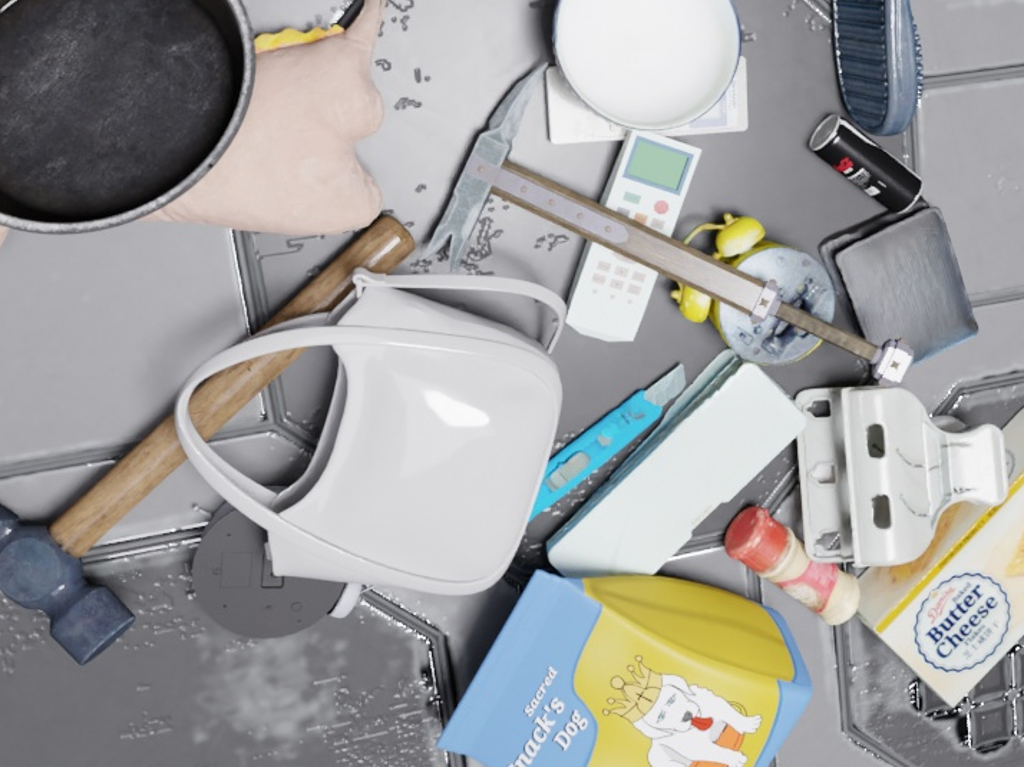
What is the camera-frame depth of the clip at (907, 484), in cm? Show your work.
Edges: (798, 471), (1009, 471)
Physical size across the view ≈ 14.8 cm
Apparent size = 1009 − 798 = 211 px
Focal length ≈ 1320 px
Distance = focal length × physical size ÷ apparent size = 1320 × 14.8 ÷ 211 = 92.6 cm
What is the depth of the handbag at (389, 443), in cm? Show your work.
Edges: (175, 421), (559, 421)
Physical size across the view ≈ 23.7 cm
Apparent size = 559 − 175 = 384 px
Distance = focal length × physical size ÷ apparent size = 1320 × 23.7 ÷ 384 = 81.5 cm
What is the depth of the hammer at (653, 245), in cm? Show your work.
Edges: (513, 86), (900, 382)
Physical size across the view ≈ 31.5 cm
Apparent size = √((900 − 513)² + (382 − 86)²) = 487 px
Distance = focal length × physical size ÷ apparent size = 1320 × 31.5 ÷ 487 = 85.4 cm
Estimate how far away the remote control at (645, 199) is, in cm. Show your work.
Edges: (666, 136), (597, 339)
Physical size across the view ≈ 14.4 cm
Apparent size = √((666 − 597)² + (339 − 136)²) = 214 px
Distance = focal length × physical size ÷ apparent size = 1320 × 14.4 ÷ 214 = 88.8 cm
